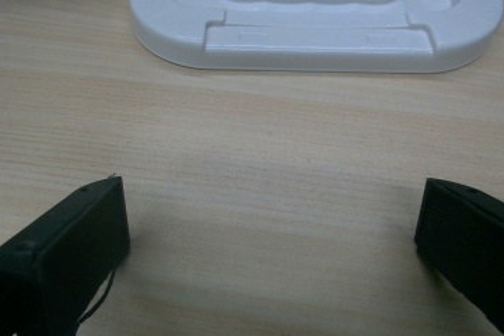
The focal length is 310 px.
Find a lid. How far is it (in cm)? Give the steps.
Location: (318, 34)
Edges: (137, 36), (490, 36)
Size in pixels = 490 − 137 = 353 px
Real size ≈ 14.8 cm
Depth = focal length × real size ÷ size in pixels = 310 × 14.8 ÷ 353 = 13.0 cm
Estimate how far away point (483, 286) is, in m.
0.07
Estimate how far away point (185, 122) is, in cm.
11.9
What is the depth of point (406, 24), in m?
0.13
